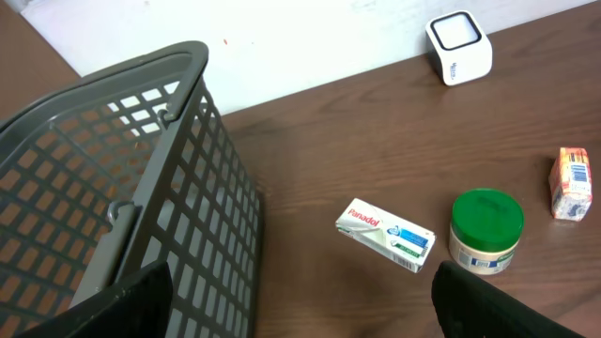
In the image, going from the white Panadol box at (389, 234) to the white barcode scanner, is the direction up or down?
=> up
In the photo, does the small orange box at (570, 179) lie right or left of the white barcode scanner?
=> right
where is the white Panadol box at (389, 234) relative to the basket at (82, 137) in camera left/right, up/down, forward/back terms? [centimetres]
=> right by 42.9 centimeters, down by 12.9 centimeters, back by 4.9 centimeters
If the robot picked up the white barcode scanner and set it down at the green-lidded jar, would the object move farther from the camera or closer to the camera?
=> closer
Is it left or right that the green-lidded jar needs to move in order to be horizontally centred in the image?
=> left
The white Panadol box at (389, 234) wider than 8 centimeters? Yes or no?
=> no
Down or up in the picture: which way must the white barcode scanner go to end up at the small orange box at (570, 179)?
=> down
